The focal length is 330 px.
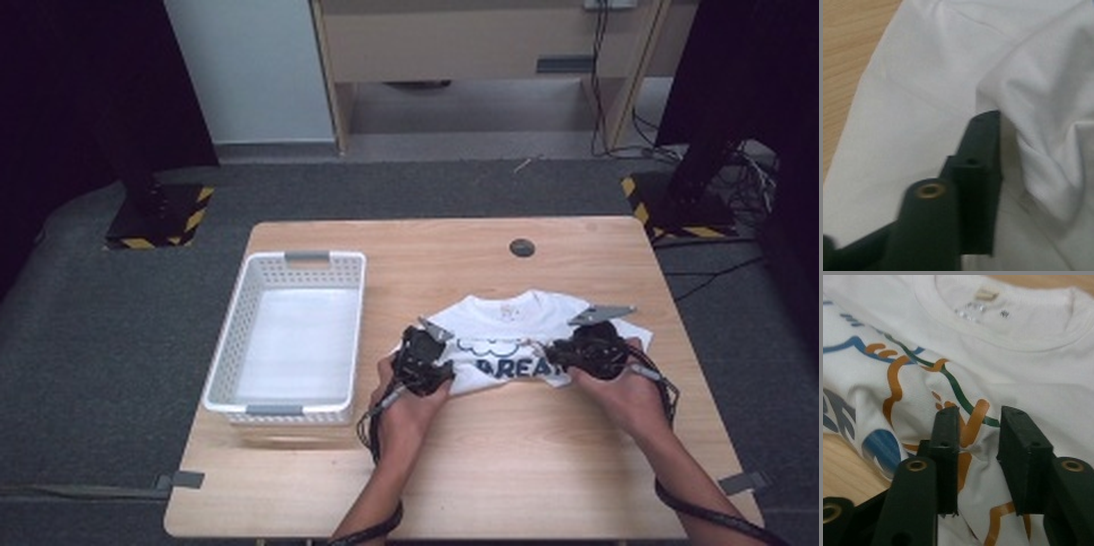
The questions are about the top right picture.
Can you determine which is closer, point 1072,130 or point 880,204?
point 1072,130

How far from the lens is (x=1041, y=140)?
3.82 inches

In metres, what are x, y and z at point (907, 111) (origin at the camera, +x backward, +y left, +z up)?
(-0.136, 0.020, 0.010)

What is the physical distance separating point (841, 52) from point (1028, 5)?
86mm

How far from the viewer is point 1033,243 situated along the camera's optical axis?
0.315ft

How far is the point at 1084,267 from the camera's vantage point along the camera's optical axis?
90mm

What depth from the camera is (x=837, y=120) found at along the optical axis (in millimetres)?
142

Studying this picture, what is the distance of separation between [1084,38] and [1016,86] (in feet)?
0.080

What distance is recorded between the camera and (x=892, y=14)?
155 mm

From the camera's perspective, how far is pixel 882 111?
139 mm

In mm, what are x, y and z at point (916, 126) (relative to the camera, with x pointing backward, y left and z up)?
(-133, 16, 4)

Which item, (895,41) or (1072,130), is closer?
(1072,130)

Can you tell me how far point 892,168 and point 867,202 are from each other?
15 millimetres

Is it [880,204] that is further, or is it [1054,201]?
[880,204]

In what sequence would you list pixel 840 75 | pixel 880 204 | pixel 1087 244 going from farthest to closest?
pixel 840 75
pixel 880 204
pixel 1087 244

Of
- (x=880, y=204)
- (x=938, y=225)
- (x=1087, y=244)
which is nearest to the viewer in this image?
(x=938, y=225)

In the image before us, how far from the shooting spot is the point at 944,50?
0.467 feet

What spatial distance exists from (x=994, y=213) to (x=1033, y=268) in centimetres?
4.1

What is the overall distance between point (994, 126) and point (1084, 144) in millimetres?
31

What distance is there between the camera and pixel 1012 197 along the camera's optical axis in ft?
0.322

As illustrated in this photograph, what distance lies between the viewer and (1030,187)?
96 millimetres

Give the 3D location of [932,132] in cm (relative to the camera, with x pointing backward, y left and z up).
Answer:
(-13.1, 0.9, 0.1)
